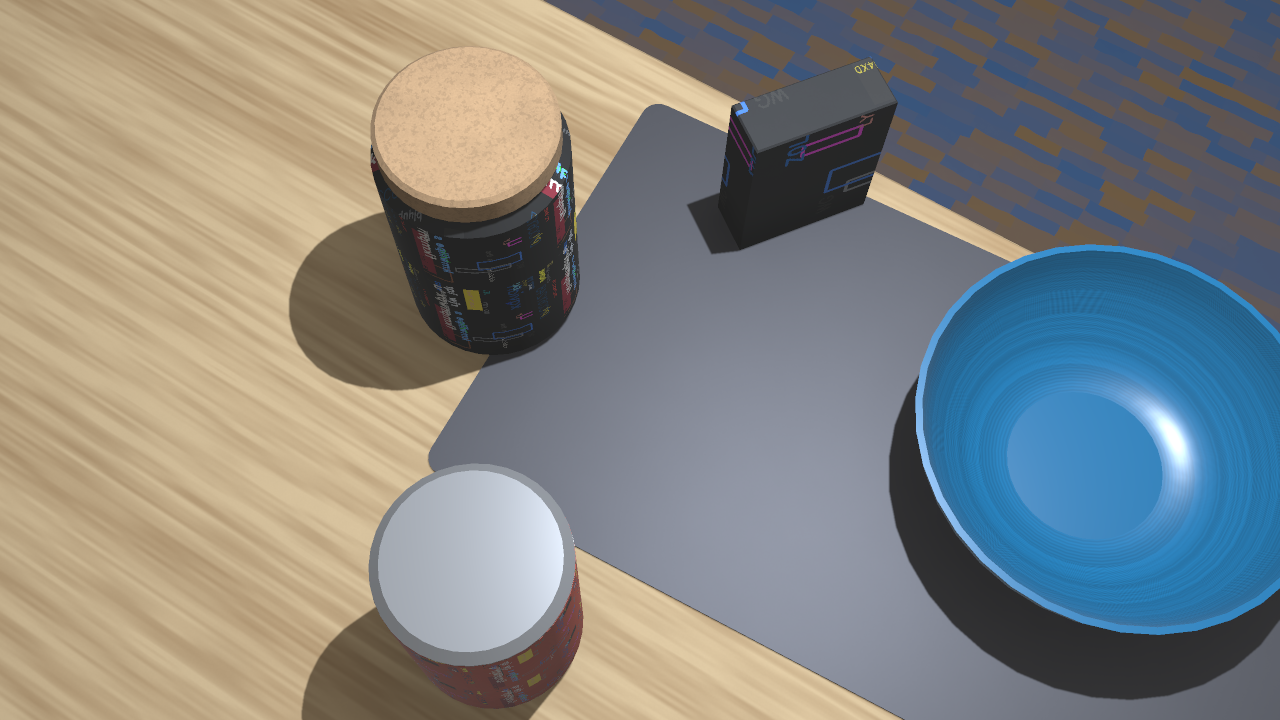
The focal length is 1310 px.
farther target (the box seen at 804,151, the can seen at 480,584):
the box
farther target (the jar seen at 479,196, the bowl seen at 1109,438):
the bowl
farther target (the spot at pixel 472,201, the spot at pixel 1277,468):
the spot at pixel 1277,468
